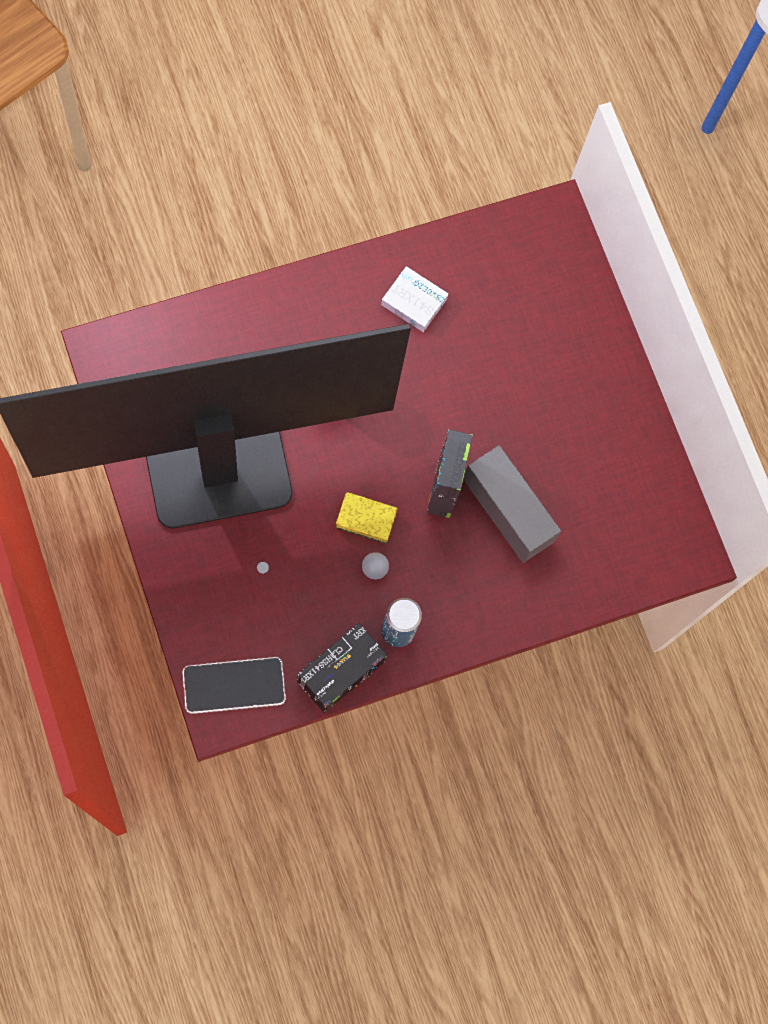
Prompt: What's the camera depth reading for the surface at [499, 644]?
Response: Approximately 2.62 m.

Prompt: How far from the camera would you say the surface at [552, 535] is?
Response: Maybe 2.60 m.

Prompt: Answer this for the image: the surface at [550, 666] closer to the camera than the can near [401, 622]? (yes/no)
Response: No

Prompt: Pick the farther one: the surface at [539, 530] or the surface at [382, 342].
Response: The surface at [539, 530].

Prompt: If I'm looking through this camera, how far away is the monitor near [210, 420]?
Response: Maybe 2.40 m.

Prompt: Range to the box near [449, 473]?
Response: Somewhere near 2.51 m.

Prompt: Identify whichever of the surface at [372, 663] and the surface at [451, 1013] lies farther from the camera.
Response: The surface at [451, 1013] is further.

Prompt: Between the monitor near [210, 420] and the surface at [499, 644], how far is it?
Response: My estimate is 0.60 m.

